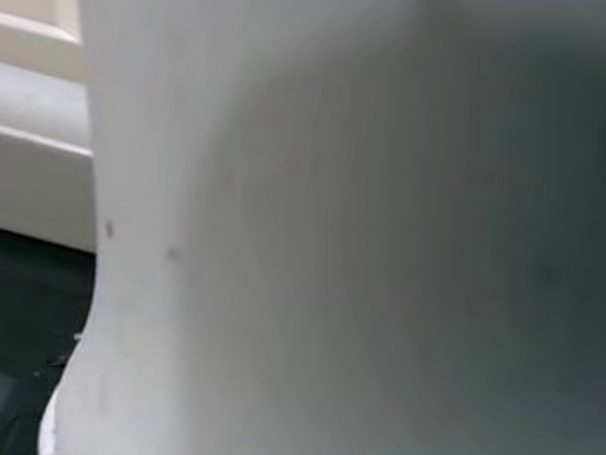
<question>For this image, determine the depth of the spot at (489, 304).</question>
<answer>2 in</answer>
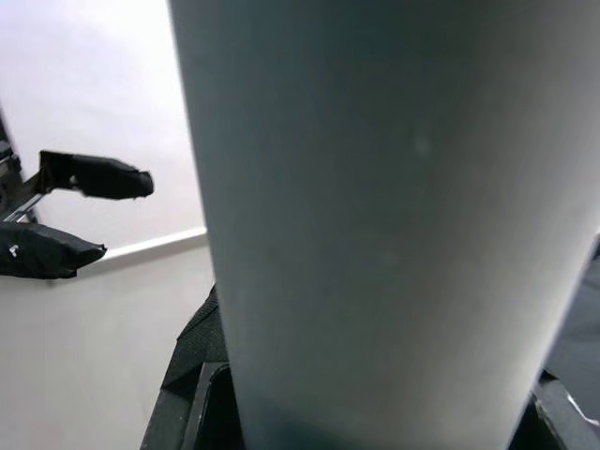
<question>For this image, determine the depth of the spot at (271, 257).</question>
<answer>2 in</answer>
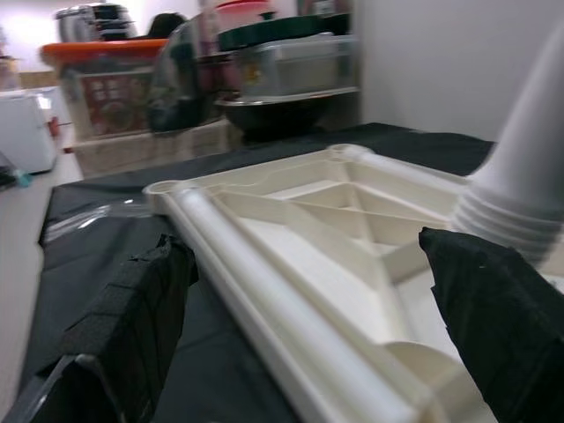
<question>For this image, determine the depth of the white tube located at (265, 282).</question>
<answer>12 in</answer>
